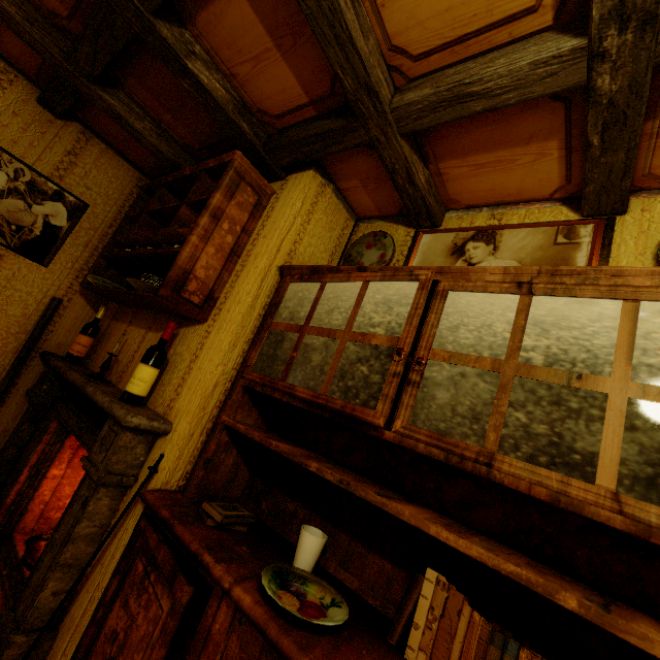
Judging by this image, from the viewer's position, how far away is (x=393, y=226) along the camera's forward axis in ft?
7.22

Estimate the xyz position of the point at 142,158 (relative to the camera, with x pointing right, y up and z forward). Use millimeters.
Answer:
(-1551, 1423, 2734)

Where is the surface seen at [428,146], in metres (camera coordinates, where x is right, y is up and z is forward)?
(0.49, 0.92, 1.65)

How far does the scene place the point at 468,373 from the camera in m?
1.07

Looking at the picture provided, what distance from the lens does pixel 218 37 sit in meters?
1.53

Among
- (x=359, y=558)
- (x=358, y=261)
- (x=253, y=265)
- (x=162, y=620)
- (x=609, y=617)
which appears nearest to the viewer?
(x=609, y=617)

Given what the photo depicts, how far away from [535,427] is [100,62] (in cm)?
264

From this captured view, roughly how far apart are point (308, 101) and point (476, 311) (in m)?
1.36

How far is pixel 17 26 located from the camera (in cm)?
175

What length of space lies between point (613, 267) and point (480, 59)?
90cm

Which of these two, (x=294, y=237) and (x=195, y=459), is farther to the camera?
(x=294, y=237)

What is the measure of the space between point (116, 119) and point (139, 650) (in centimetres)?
278

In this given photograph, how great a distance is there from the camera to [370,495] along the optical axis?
3.51 ft

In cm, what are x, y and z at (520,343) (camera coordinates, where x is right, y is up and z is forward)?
(59, -4, 102)

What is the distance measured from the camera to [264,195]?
2.05m

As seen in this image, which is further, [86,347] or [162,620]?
[86,347]

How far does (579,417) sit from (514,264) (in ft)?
3.16

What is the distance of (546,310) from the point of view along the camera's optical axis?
103cm

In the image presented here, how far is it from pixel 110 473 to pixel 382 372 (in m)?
1.32

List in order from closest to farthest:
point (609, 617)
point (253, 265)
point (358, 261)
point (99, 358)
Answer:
1. point (609, 617)
2. point (253, 265)
3. point (358, 261)
4. point (99, 358)

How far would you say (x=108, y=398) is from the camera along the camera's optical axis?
163 cm

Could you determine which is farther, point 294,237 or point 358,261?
point 358,261

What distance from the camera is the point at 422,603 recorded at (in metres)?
1.02
